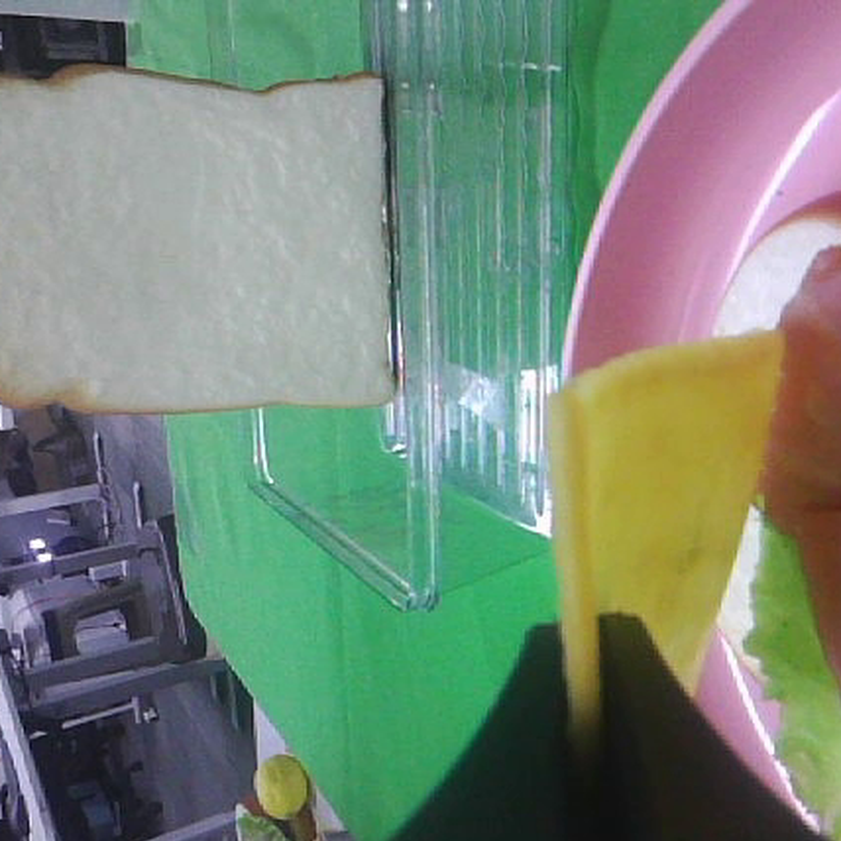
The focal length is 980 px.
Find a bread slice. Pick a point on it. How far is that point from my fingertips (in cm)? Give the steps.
Where the fingertips would meet: at (567, 689), depth ≈ 12.0 cm
Bread slice: at (164, 244), depth ≈ 29.7 cm
Ahead = object depth − fingertip depth = 29.7 − 12.0 = 17.7 cm
Right of the fingertips ≈ -12.1 cm
Down from the fingertips ≈ -8.8 cm
Total distance = √(ahead² + right² + down²) = √(17.7² + (-12.1)² + (-8.8)²) = 23.2 cm
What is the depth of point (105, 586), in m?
3.459
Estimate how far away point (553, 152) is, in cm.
25.3
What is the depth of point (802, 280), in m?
0.155
